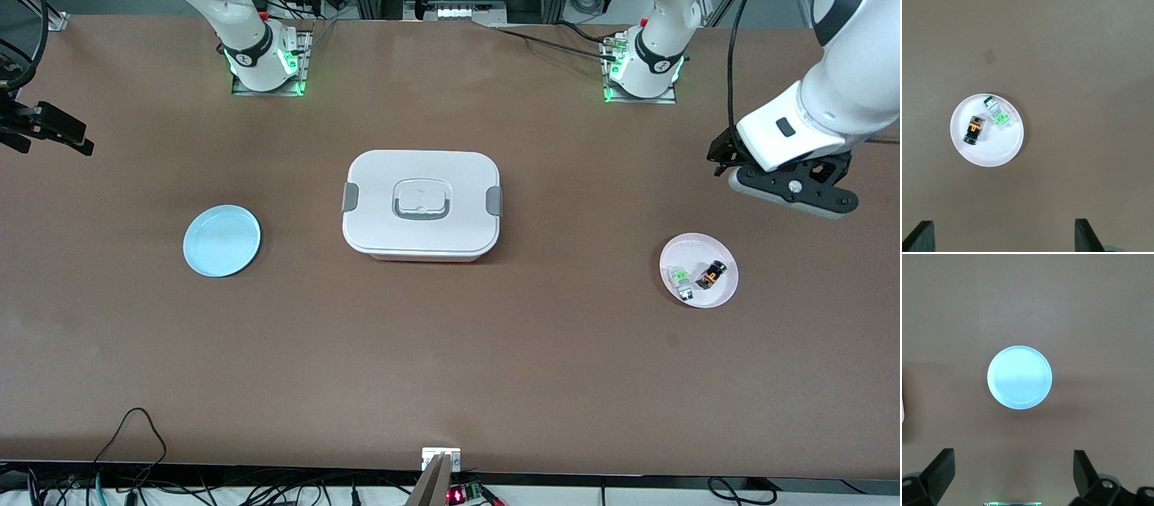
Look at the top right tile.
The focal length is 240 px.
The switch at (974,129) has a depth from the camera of fifty-six centimetres.
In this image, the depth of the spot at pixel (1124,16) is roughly fifty-two centimetres.
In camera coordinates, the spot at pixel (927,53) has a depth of fifty-seven centimetres.
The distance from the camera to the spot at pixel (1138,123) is fifty-six centimetres.
